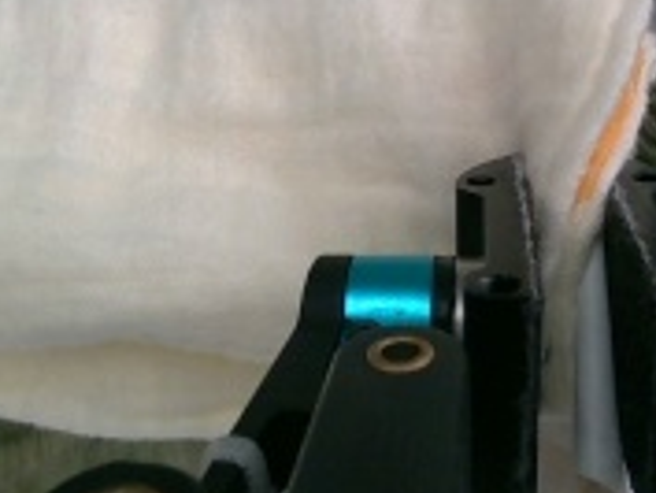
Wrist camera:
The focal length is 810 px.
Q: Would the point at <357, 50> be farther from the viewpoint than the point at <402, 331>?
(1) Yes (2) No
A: 1
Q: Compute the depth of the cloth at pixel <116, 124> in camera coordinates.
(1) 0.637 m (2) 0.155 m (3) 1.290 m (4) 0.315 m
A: 2
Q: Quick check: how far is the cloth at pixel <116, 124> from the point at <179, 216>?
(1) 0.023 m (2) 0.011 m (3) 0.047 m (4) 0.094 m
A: 1
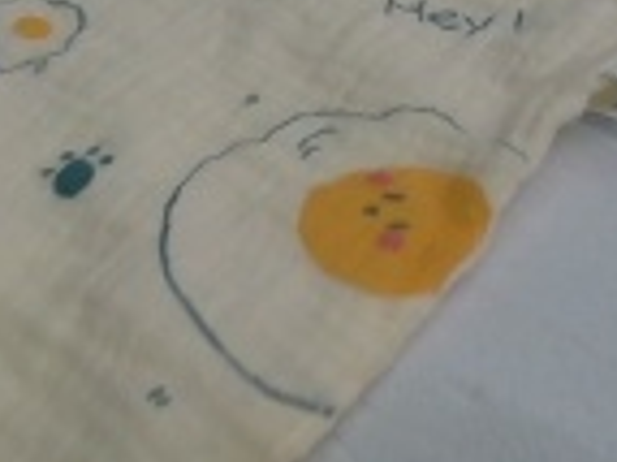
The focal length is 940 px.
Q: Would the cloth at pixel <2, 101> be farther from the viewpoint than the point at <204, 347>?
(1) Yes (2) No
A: 1
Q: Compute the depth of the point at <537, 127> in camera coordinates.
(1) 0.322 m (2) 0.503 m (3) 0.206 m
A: 3
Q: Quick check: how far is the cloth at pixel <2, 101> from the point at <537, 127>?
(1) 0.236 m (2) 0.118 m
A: 2
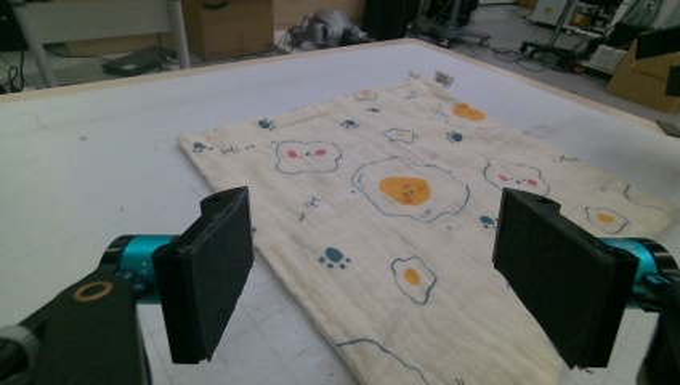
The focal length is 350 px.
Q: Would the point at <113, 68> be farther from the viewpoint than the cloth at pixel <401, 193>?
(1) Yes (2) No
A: 1
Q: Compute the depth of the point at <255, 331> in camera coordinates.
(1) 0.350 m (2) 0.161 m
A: 2
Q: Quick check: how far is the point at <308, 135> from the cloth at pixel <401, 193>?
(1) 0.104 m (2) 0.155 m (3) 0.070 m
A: 1
